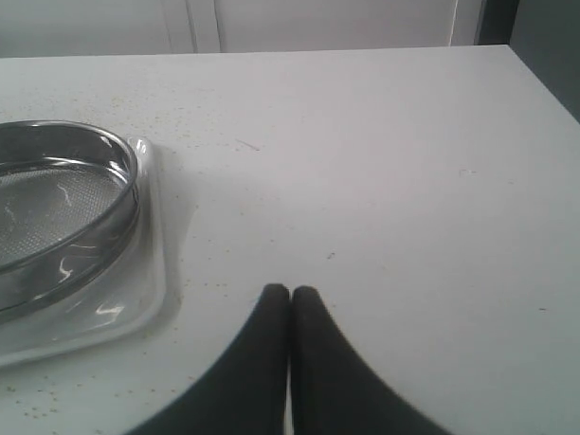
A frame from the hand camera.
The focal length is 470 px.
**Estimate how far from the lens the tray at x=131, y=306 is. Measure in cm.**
~32.6 centimeters

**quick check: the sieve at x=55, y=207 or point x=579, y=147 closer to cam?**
the sieve at x=55, y=207

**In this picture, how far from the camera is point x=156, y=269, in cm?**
~35.0 centimeters

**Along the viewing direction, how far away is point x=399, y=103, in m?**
~0.543 meters

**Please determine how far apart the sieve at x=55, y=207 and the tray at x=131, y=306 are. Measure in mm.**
~132 millimeters

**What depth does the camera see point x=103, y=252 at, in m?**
~0.353 meters

